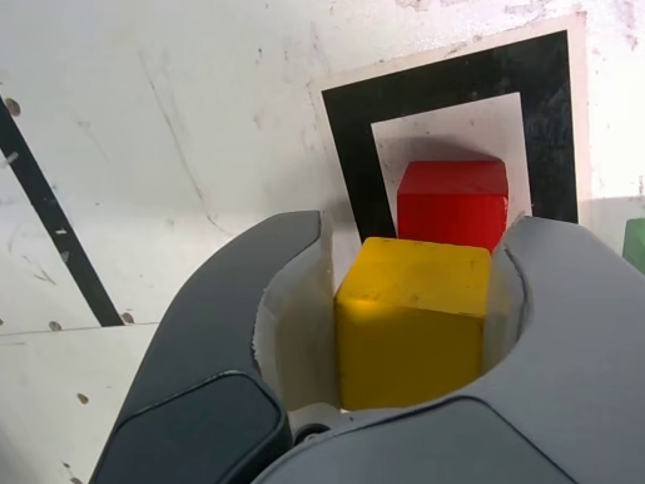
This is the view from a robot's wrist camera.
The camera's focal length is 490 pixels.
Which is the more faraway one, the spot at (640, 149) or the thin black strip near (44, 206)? the thin black strip near (44, 206)
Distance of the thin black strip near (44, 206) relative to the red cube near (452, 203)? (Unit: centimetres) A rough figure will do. 24 cm
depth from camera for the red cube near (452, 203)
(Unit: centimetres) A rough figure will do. 18 cm
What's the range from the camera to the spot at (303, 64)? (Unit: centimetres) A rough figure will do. 21 cm
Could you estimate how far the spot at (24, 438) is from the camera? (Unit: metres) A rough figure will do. 0.42 m
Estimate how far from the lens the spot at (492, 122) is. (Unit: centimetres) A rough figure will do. 20 cm
